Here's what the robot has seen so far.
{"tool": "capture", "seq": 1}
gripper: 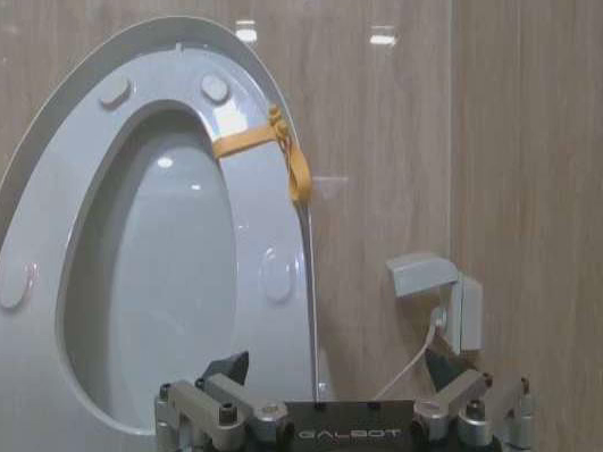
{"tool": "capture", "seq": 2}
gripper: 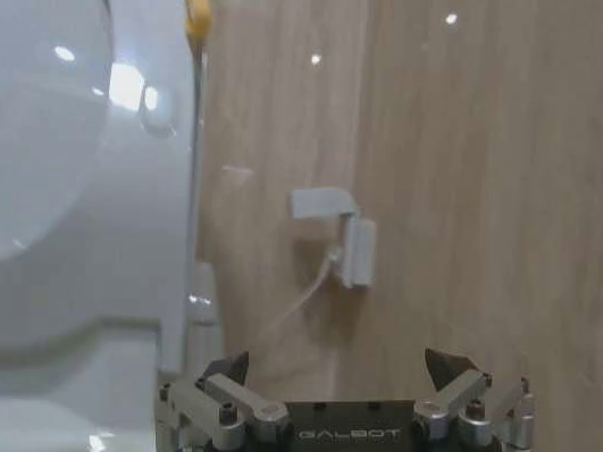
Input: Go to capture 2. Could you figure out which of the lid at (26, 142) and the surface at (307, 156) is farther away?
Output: The surface at (307, 156).
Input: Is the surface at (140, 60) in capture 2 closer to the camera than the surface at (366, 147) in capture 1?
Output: Yes.
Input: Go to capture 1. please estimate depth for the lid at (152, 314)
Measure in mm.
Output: Around 488 mm.
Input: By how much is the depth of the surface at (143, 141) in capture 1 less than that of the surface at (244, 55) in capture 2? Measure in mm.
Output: 230 mm.
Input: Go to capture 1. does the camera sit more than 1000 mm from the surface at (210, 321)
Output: No.
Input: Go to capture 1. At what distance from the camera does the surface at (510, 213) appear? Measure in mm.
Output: Around 529 mm.
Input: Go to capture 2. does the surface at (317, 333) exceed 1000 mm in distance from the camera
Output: No.
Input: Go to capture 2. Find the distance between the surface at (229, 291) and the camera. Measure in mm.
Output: Around 732 mm.
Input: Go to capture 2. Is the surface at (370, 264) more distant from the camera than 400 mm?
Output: Yes.
